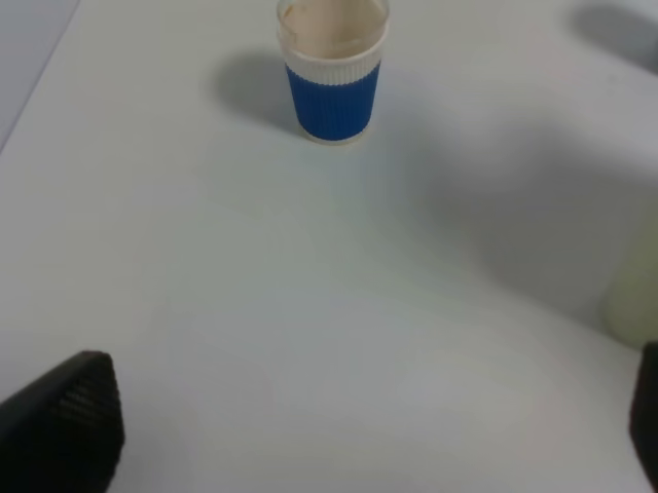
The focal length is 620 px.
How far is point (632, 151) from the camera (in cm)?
44.7
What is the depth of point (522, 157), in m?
0.443
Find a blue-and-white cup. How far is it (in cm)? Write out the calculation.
Pixel: (330, 38)
Opposite edges: (287, 71), (378, 71)
Size in the image = 378 - 287 = 91 px
Real size ~ 5.9 cm
Depth = focal length * real size / size in the image = 620 * 5.9 / 91 = 40.2 cm
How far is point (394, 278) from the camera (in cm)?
37.9
